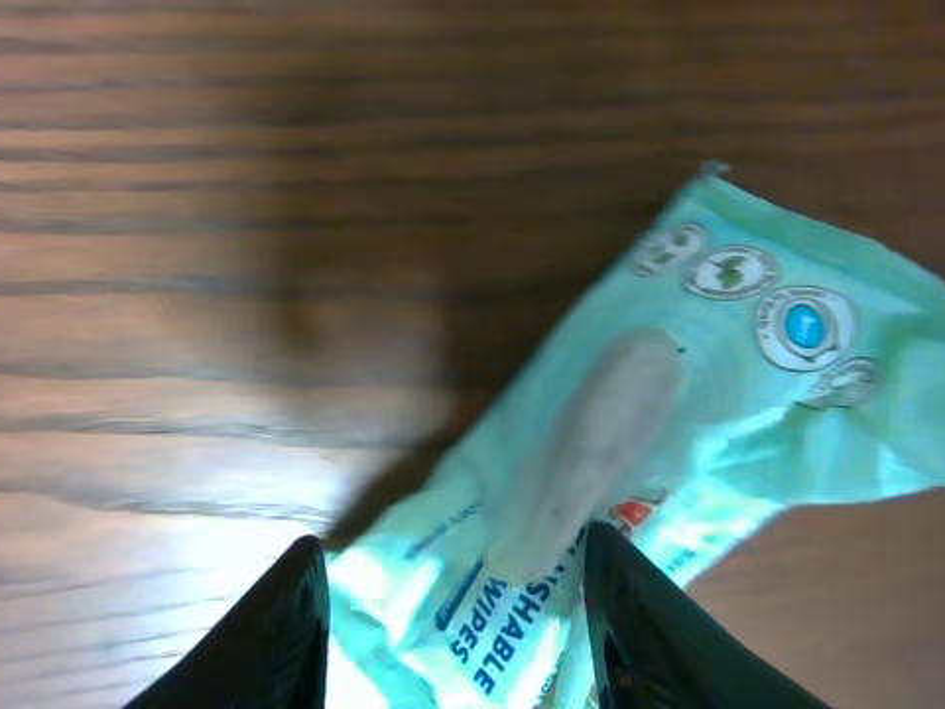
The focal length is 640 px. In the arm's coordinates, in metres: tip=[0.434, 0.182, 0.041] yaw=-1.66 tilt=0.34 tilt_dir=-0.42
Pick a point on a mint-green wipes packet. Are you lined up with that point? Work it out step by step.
Mint-green wipes packet: at (682, 453)
Going straight down, the gripper lands at: (419, 510)
Error right in the image ≈ 0.044 m
Error up in the image ≈ 0.016 m
Image right, in the arm's axes = (cos(yaw), sin(yaw)) = (cos(-1.66), sin(-1.66)) = (-0.089, -0.996)
Image up, in the arm's axes = (-sin(yaw), cos(yaw)) = (0.996, -0.089)
Move = error right × image right + error up × image up = 0.044 × (-0.089, -0.996) + 0.016 × (0.996, -0.089) = (0.012, -0.045) m
Target = tip + move = (0.434, 0.182) + (0.012, -0.045) = (0.446, 0.137) m
Distance to move = √(0.012² + (-0.045)²) = 0.047 m
Lined up (within 0.02 m)? 0.047 ≥ 0.02, so no
